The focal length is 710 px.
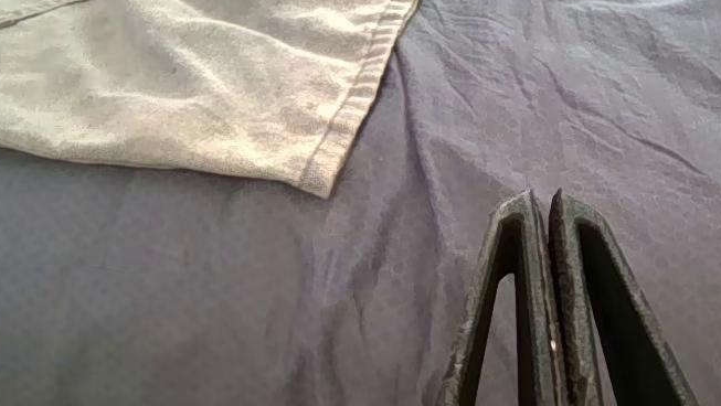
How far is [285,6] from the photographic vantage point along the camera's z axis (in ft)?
1.48

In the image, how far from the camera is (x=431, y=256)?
306 millimetres

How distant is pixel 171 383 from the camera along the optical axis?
31.3cm

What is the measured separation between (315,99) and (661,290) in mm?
205

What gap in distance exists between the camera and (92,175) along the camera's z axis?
383 mm

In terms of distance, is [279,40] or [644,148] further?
[279,40]

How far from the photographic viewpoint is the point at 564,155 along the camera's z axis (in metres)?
0.33

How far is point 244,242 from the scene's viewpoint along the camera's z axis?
1.099 ft

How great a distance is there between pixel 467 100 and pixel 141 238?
170mm

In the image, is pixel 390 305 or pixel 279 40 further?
pixel 279 40

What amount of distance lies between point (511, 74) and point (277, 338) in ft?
0.59

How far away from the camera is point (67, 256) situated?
34.8 centimetres

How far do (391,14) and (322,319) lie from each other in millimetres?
196

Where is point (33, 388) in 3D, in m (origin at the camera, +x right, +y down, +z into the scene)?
(-0.139, 0.081, 0.328)

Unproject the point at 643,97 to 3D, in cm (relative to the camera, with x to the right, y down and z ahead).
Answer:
(14.2, -5.4, 34.2)

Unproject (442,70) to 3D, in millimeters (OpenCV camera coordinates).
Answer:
(45, -71, 383)

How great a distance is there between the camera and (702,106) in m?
0.33

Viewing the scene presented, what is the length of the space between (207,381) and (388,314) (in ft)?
0.27

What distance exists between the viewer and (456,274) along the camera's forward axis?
0.977 ft

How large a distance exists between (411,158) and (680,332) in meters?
0.15
